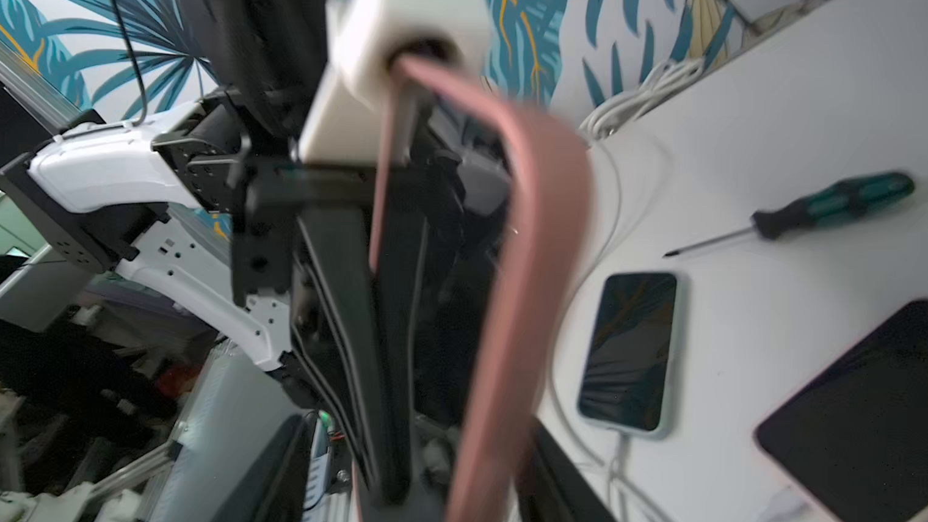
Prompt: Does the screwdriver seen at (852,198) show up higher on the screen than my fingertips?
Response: Yes

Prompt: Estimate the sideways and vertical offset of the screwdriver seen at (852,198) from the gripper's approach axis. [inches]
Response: Right by 13.9 inches / down by 2.2 inches

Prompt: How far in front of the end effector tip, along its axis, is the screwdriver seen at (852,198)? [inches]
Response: Roughly 9.3 inches

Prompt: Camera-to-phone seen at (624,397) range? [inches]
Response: Roughly 14.0 inches

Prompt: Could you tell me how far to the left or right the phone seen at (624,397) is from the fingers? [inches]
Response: Right by 7.2 inches

